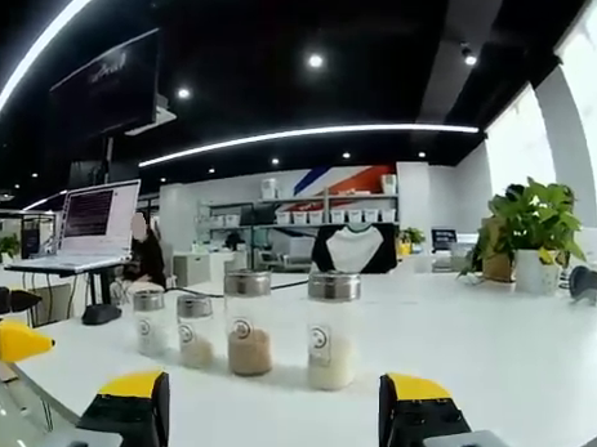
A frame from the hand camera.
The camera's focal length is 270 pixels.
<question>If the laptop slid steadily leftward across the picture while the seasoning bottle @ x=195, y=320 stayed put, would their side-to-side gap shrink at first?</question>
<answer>no</answer>
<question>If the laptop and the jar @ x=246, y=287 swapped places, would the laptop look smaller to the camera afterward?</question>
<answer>no</answer>
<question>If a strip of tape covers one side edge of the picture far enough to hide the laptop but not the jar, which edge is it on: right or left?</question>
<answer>left</answer>
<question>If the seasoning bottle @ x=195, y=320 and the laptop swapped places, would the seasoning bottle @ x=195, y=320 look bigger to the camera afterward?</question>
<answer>no</answer>
